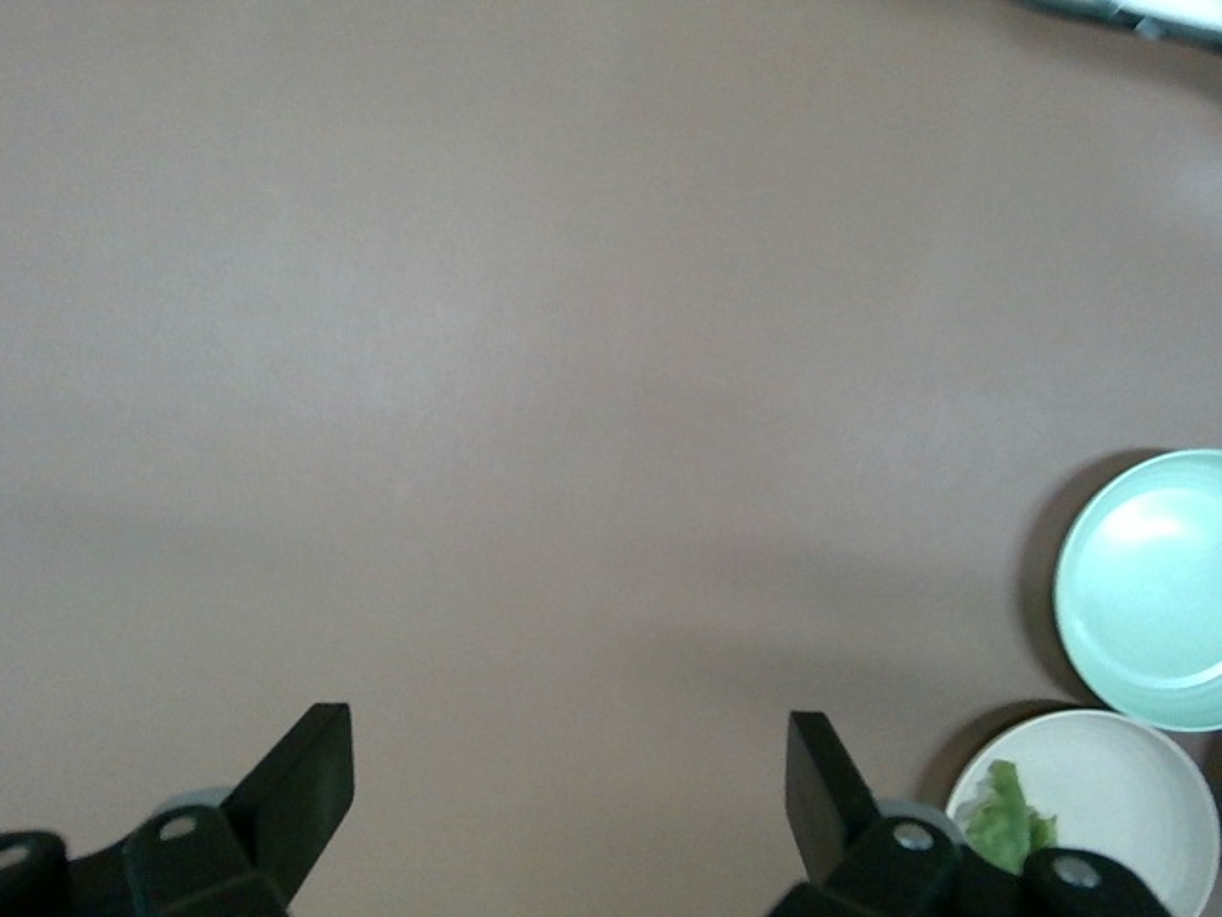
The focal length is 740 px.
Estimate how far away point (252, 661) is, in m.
0.518
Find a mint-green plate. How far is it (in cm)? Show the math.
Position in the image: (1138, 572)
Edges: (1137, 465), (1137, 717)
Span in the image = 717 − 465 = 252 px
Real span ≈ 17.8 cm
Depth = focal length × real span / span in the image = 740 × 17.8 / 252 = 52.3 cm
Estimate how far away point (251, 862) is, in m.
0.112
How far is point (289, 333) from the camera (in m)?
0.509
